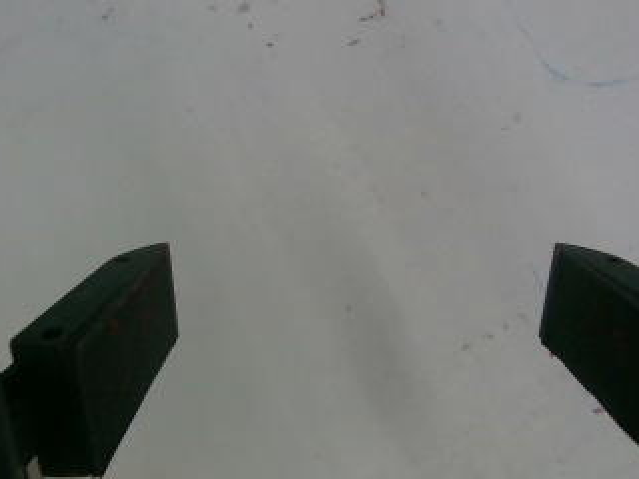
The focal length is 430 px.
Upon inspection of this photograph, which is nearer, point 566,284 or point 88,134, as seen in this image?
point 566,284

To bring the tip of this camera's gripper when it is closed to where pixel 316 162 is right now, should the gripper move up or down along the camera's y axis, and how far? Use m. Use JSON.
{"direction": "up", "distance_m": 0.045}

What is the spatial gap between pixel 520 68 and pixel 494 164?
0.048m

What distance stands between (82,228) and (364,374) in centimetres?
15.1

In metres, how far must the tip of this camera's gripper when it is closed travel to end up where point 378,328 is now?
0.098

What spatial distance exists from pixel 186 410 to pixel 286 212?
10.4cm

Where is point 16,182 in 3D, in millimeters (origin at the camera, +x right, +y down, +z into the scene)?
(-147, -28, 208)

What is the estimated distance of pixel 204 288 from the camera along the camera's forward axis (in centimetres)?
20.4

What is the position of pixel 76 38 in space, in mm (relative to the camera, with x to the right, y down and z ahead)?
(-119, -99, 210)

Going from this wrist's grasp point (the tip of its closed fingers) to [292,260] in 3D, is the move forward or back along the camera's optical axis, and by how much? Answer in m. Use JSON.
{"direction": "forward", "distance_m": 0.092}

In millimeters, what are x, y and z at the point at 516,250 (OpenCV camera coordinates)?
(92, 5, 203)

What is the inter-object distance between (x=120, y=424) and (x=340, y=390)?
141 millimetres

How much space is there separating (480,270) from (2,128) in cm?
24.0

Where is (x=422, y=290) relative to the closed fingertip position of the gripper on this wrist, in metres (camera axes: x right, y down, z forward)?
(0.040, 0.015, 0.091)

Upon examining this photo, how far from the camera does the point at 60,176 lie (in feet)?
0.681

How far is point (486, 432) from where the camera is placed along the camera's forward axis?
0.658 ft

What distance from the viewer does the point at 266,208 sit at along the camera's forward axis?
0.205 meters

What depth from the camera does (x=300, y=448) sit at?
0.201m

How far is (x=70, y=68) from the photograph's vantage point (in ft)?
0.688

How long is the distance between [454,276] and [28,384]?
6.96 inches

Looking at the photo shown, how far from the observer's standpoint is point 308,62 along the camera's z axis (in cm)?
20.8

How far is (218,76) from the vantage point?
20.8 centimetres

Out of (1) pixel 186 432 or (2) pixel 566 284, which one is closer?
(2) pixel 566 284

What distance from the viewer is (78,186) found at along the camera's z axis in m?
0.207
